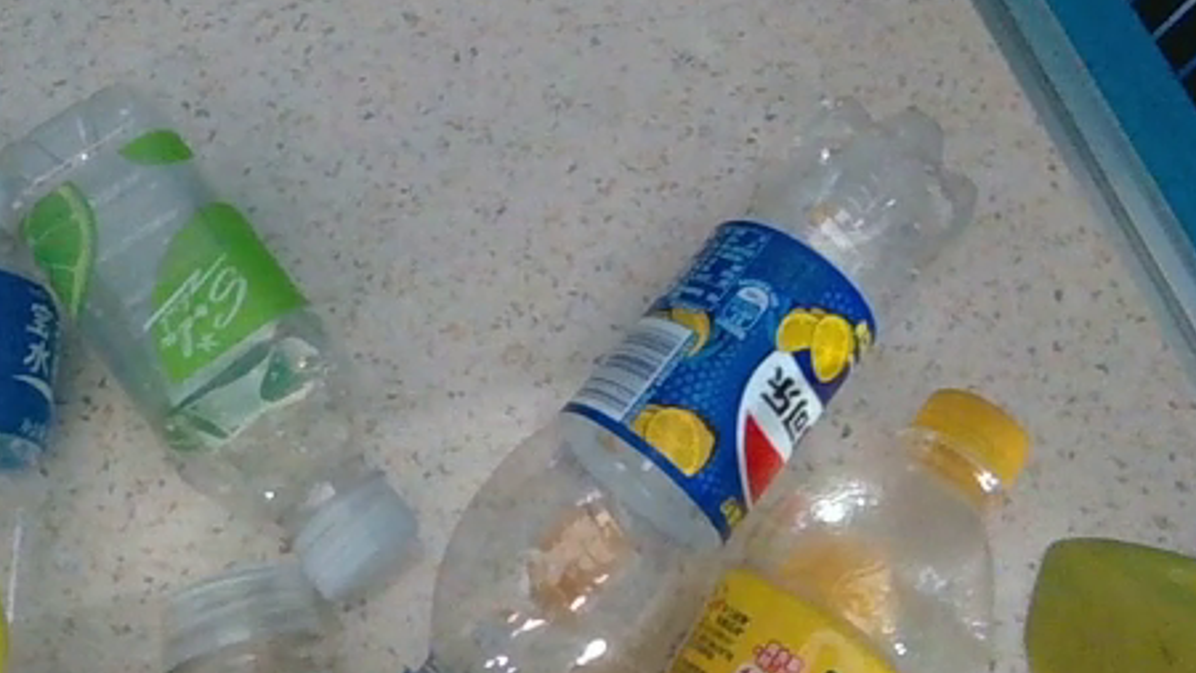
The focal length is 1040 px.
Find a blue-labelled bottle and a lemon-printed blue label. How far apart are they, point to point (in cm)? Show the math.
Blue-labelled bottle: at (578, 570), depth ≈ 26.5 cm
Lemon-printed blue label: at (737, 357), depth ≈ 27.7 cm
Offset in the image plane ≈ 6.8 cm
Depth offset = 27.7 - 26.5 = 1.2 cm
Distance = √(offset in the image plane² + depth offset²) = √(6.8² + 1.2²) = 6.9 cm
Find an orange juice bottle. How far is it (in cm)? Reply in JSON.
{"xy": [819, 663], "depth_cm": 24.3}
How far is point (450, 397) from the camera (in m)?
0.33
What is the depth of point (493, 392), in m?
0.33
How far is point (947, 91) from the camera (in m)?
0.38
